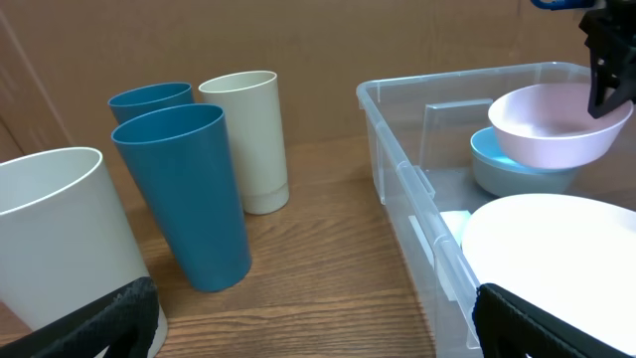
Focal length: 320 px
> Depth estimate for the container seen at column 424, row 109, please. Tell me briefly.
Close to 43.6 centimetres.
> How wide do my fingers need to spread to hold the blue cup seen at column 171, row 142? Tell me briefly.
I'd say 7.4 centimetres.
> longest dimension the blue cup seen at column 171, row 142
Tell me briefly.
It's about 17.9 centimetres long.
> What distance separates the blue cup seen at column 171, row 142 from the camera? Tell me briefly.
Close to 23.0 centimetres.
